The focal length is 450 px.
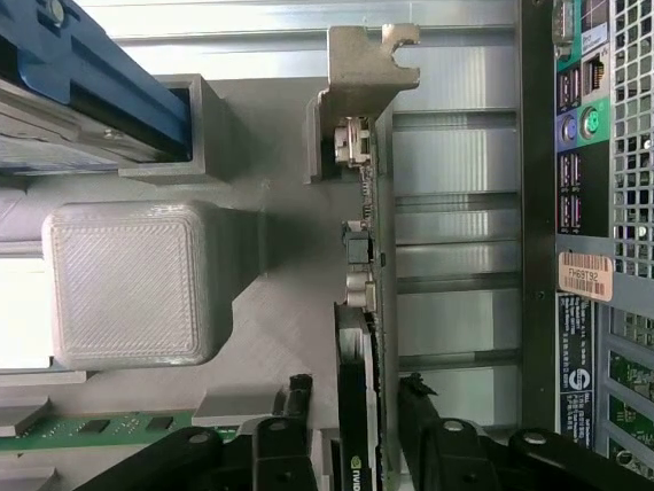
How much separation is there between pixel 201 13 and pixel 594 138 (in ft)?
0.598

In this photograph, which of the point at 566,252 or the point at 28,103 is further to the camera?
the point at 566,252

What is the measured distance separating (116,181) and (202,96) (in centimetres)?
6.9

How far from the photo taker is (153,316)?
0.245ft

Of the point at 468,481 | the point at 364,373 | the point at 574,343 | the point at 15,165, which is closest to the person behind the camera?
the point at 468,481

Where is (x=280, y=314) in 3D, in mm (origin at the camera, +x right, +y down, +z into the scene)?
(-22, 34, 218)

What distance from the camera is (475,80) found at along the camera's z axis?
21.7cm

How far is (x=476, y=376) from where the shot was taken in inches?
8.93

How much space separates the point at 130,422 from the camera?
0.209 metres

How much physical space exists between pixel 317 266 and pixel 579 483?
0.149 meters

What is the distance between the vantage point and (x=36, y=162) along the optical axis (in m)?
0.170

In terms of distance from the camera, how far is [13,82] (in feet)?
0.269

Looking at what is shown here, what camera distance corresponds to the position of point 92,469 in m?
0.220

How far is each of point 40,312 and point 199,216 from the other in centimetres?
16.4

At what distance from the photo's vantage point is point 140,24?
215mm

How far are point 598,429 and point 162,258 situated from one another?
0.730 feet

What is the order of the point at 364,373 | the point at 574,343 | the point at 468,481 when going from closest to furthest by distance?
the point at 468,481
the point at 364,373
the point at 574,343

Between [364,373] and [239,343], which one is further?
[239,343]

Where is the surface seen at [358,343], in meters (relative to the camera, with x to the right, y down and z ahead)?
(0.010, 0.031, 0.142)

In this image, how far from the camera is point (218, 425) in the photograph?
7.76 inches

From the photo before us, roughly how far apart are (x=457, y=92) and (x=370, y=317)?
0.131 metres

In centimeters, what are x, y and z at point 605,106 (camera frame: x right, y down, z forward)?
(10.4, -5.2, 16.6)

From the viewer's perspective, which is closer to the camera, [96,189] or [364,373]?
[364,373]
